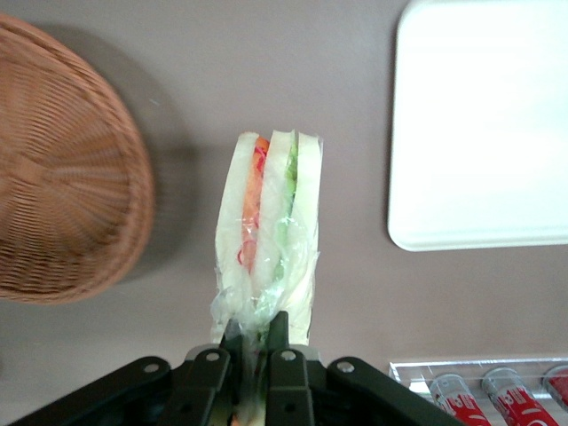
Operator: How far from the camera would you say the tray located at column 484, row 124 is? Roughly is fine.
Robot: 36 centimeters
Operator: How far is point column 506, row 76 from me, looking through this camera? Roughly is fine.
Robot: 35 centimeters
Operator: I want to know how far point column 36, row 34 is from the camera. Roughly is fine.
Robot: 29 centimeters
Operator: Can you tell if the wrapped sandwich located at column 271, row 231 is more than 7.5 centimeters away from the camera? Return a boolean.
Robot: True
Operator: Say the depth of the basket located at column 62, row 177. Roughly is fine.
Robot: 37 centimeters
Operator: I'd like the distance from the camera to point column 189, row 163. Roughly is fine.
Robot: 38 centimeters
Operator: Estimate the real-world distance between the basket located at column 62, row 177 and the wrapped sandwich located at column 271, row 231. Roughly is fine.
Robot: 33 centimeters
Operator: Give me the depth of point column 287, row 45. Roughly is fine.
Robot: 34 centimeters
